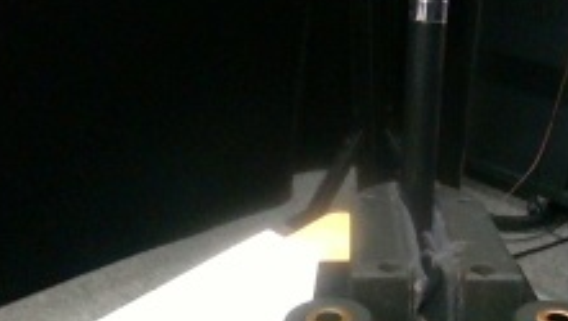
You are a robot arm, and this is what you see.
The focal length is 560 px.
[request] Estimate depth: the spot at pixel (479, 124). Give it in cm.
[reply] 160.3 centimetres.
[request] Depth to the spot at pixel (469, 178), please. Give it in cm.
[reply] 172.5 centimetres.
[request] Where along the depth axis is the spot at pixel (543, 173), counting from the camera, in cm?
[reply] 152.0 centimetres.
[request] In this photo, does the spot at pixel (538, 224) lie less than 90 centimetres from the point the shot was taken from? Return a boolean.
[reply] False
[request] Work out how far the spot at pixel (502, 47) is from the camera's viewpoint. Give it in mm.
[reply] 1450 millimetres.
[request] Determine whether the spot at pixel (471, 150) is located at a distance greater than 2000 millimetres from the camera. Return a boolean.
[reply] False
